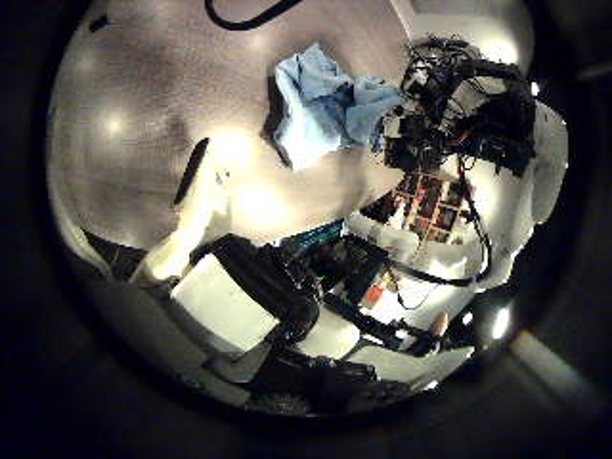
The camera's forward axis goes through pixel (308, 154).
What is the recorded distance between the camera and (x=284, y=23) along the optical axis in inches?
7.29

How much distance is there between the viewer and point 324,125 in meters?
0.25

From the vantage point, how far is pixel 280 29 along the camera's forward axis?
7.25 inches

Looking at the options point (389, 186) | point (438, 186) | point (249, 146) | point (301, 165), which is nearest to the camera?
point (249, 146)

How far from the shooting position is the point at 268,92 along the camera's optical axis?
0.20 metres

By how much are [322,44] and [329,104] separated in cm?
12.5

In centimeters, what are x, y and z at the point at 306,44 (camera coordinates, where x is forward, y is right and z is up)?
(22.3, -0.2, 20.0)

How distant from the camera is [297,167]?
0.739 feet

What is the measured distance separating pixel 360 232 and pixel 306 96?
581mm

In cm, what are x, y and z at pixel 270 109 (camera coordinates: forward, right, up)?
(20.7, -5.6, 6.7)

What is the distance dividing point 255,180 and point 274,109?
0.366 ft

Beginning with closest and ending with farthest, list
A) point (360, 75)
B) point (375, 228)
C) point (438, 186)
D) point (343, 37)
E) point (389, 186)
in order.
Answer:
point (343, 37), point (360, 75), point (375, 228), point (389, 186), point (438, 186)

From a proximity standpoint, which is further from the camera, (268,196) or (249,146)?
(268,196)

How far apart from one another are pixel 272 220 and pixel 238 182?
0.332 ft

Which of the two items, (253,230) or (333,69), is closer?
(253,230)

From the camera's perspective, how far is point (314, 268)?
0.47 metres

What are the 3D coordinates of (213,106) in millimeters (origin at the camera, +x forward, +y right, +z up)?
(154, -118, 60)

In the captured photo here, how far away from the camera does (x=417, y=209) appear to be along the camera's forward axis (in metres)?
1.95

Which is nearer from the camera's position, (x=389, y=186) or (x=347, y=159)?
(x=347, y=159)

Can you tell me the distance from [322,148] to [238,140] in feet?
0.42

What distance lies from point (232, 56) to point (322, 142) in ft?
0.60

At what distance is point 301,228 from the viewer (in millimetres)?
299

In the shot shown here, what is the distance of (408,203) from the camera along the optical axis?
6.826ft
